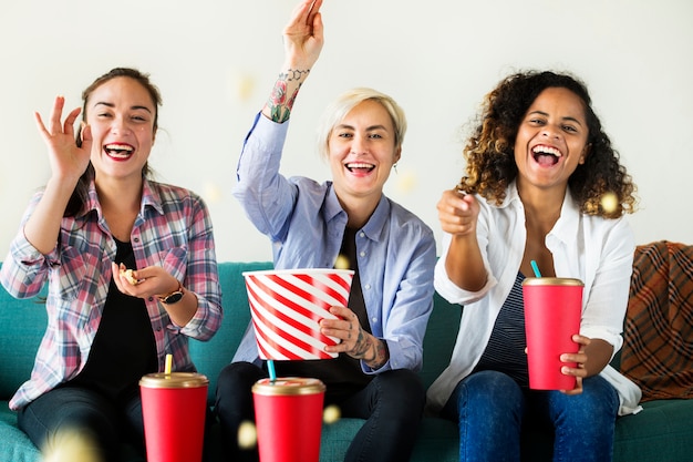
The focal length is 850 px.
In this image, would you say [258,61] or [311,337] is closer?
[311,337]

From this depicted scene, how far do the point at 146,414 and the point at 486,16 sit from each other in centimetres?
190

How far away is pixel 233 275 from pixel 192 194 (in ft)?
1.36

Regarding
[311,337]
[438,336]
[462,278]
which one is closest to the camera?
[311,337]

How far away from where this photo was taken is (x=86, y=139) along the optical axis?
5.56 ft

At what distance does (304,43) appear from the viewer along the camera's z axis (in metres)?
1.74

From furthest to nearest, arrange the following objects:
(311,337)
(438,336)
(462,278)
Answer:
(438,336) > (462,278) > (311,337)

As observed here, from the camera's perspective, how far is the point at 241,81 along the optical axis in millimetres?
2674

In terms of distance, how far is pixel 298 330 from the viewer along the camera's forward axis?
4.71 ft

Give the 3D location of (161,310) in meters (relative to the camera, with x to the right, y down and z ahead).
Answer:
(-0.41, 0.17, 1.87)

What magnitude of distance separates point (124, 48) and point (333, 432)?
1492 millimetres

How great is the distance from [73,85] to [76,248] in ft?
3.19

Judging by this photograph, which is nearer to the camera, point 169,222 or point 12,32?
point 169,222

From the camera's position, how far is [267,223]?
1930mm

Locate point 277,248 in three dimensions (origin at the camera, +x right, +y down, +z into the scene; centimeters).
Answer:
(-16, 4, 201)

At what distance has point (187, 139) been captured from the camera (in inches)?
105

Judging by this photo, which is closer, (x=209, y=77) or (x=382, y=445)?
(x=382, y=445)

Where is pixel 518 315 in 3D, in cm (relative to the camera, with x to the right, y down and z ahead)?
(39, 19, 191)

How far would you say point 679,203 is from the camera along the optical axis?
288cm

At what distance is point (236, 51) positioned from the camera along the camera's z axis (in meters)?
2.69

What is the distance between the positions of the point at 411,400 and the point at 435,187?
3.95 feet

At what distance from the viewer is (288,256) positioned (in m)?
1.95

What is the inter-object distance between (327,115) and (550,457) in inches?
35.8
